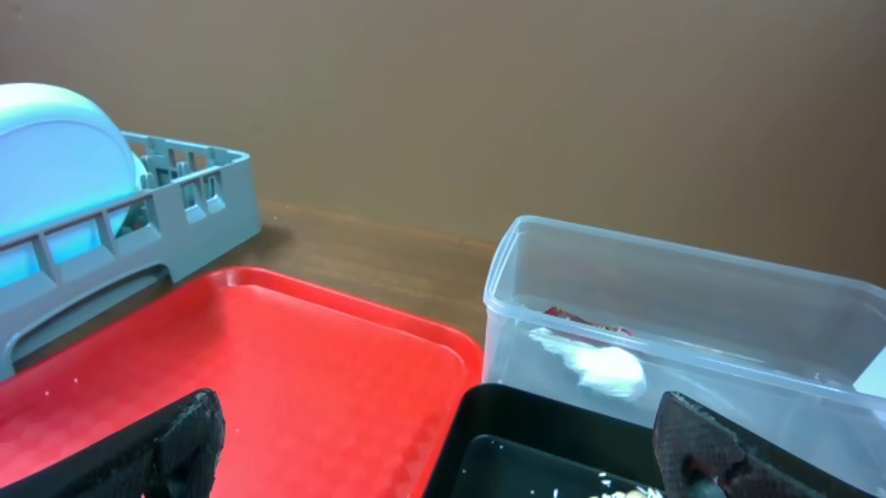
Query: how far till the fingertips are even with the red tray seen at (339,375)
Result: Roughly 8.5 in ahead of the tips.
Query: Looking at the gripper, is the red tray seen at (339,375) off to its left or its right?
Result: I'm going with left.
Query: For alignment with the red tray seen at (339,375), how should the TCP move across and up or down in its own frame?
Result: Shift 3.2 in to the left and 6.9 in down.
